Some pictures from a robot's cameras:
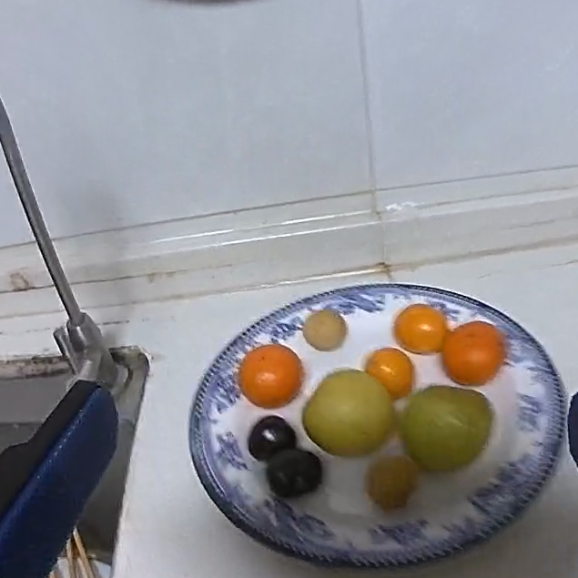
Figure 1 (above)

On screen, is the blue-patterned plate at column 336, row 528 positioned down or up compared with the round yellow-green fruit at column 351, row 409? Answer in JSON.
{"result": "down"}
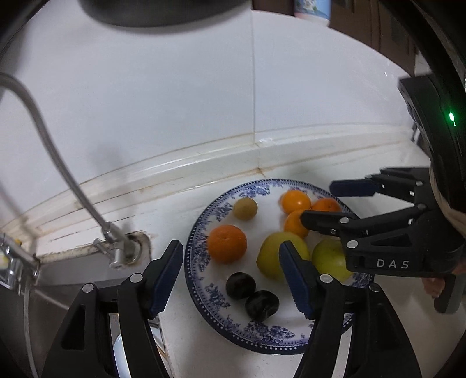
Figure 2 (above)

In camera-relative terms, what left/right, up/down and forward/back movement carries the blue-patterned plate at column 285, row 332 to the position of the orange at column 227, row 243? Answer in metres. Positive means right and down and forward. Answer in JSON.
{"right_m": -0.052, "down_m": -0.077, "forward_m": 0.043}
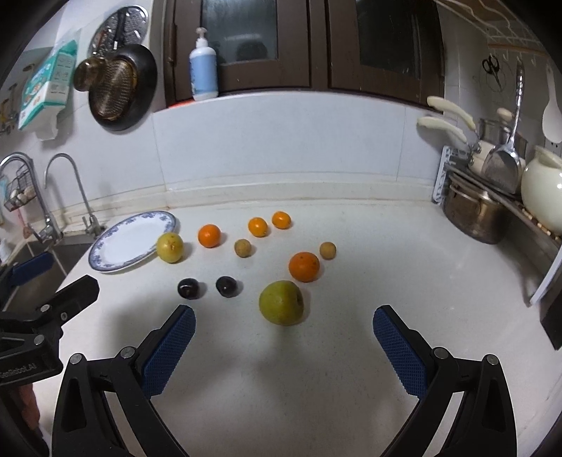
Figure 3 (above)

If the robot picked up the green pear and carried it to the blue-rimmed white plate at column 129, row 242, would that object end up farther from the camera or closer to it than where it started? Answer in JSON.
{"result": "farther"}
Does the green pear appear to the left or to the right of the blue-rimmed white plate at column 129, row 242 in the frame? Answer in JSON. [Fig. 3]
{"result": "right"}
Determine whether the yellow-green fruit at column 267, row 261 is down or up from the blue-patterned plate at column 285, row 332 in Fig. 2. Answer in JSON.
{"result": "up"}
